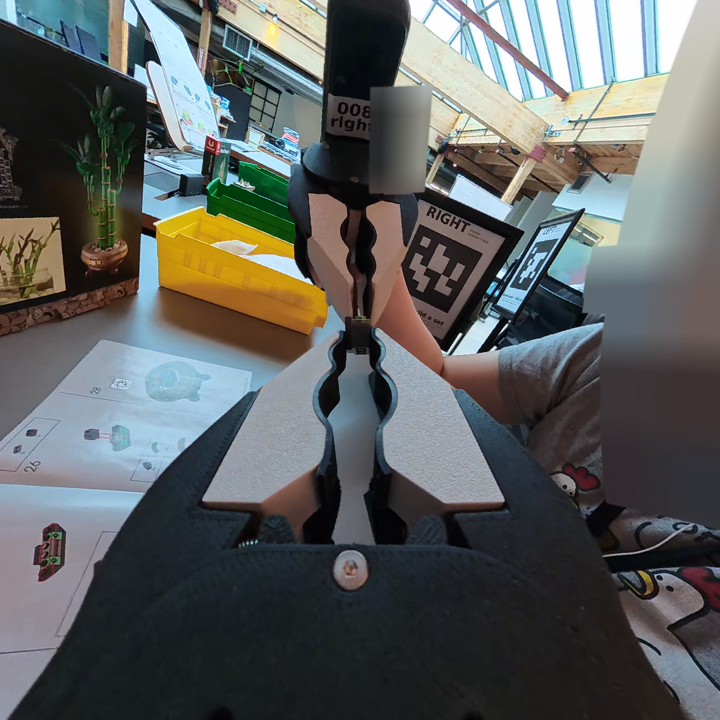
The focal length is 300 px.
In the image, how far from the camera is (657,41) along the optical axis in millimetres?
3995

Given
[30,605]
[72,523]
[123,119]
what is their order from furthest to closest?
[123,119] → [72,523] → [30,605]

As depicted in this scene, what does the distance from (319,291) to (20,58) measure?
14.55 inches

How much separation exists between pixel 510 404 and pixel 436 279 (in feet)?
1.29

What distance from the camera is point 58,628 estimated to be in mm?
173

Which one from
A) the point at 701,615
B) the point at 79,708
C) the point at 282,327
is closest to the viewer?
the point at 79,708

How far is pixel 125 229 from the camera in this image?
39.7 cm

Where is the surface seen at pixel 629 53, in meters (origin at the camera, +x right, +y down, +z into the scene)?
(3.834, -4.368, 4.304)

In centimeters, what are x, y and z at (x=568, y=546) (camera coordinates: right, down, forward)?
(3.9, 3.5, 5.6)

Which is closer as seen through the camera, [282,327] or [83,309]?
[83,309]

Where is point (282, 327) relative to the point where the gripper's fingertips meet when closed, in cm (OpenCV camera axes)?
(-14.6, -4.7, 41.7)

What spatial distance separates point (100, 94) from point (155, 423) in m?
0.34

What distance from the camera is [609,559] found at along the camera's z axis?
28.6cm

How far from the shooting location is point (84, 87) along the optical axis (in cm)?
28.8

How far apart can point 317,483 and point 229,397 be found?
1.107ft

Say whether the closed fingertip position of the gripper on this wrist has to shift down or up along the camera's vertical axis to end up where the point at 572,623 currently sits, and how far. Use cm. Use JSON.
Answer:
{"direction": "down", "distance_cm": 5.3}

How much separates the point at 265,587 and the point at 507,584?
0.127 ft

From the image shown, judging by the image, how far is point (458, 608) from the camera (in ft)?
0.15

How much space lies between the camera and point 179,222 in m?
0.53

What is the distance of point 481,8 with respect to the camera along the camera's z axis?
16.374ft

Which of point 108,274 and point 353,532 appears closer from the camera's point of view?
point 353,532

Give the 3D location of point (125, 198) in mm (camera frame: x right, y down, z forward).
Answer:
(-293, -202, 379)

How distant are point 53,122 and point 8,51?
0.164 ft

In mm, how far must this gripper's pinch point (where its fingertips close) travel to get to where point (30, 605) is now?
247

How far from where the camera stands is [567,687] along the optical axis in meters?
0.04

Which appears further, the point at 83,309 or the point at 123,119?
the point at 83,309

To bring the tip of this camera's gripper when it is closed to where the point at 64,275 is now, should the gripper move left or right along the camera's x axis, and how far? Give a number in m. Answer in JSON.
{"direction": "left", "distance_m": 0.336}
